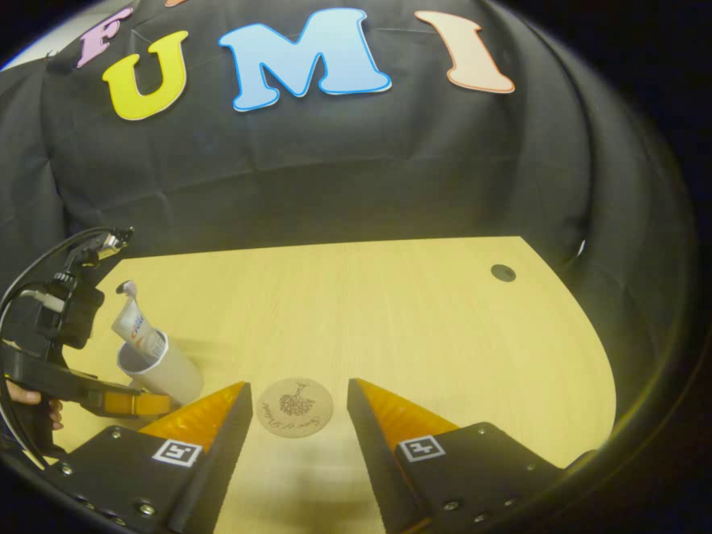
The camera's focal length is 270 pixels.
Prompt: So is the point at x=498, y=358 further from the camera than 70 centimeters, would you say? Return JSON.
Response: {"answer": false}

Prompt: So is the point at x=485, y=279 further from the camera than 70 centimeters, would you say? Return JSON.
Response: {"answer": false}

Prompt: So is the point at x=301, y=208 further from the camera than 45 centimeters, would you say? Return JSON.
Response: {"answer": true}

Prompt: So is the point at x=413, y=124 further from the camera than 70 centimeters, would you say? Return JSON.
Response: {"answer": false}

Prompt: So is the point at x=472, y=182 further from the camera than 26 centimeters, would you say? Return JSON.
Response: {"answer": true}

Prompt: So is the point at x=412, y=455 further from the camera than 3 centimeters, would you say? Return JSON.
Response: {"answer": true}

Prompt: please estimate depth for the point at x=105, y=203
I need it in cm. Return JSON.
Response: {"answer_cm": 51.1}

